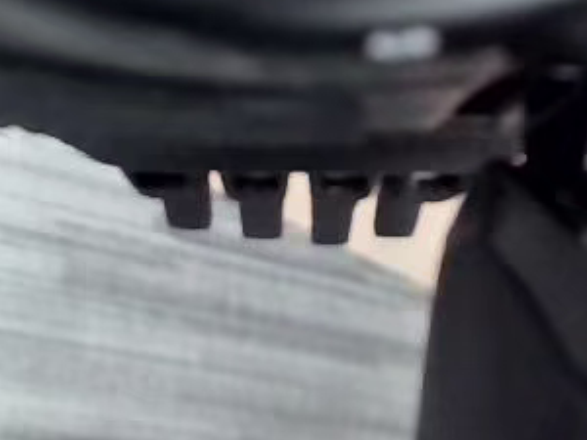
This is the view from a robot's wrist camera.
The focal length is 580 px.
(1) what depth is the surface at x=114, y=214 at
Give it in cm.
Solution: 60.3 centimeters
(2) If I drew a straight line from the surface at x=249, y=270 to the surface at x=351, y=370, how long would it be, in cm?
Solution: 15.5 centimeters
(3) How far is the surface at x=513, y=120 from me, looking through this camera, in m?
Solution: 0.064 meters
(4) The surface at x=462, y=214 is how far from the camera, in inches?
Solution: 3.0 inches
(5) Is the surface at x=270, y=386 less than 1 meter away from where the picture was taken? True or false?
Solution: true
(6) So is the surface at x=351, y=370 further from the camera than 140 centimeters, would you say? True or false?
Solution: false
